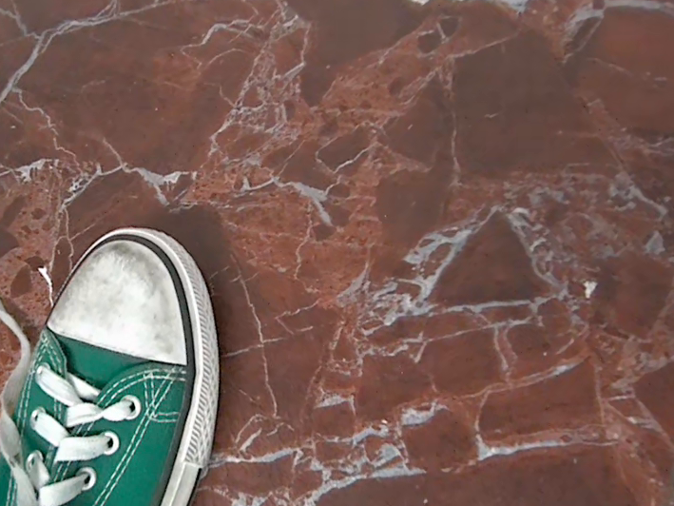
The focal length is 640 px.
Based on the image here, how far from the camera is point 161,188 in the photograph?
0.335 metres

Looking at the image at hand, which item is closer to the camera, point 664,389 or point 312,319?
point 664,389

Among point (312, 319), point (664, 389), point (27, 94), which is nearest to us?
point (664, 389)

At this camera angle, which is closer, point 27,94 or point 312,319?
point 312,319

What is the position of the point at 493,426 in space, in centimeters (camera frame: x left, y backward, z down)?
(-5.9, -27.1, 6.6)

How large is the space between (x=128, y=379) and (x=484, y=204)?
17.1 centimetres

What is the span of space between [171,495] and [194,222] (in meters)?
0.128

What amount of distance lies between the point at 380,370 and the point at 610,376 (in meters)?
0.087

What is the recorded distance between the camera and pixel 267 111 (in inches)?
13.30

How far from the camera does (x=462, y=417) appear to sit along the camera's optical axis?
274 mm

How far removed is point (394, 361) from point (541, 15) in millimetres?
167

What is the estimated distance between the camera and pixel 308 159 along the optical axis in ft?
1.065

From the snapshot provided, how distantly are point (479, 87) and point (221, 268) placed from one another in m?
0.145

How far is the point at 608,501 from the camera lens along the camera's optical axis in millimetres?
257

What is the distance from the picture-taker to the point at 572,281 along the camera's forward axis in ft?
0.935

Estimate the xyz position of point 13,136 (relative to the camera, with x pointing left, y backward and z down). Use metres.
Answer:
(0.198, -0.365, -0.066)

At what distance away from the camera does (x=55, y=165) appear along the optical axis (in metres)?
0.352

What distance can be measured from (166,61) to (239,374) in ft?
0.578

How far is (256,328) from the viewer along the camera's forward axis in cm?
30.1

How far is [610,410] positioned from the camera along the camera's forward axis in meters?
0.267

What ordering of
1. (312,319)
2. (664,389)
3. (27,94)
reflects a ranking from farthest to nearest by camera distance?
1. (27,94)
2. (312,319)
3. (664,389)

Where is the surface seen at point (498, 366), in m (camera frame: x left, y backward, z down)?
(-0.062, -0.278, 0.044)
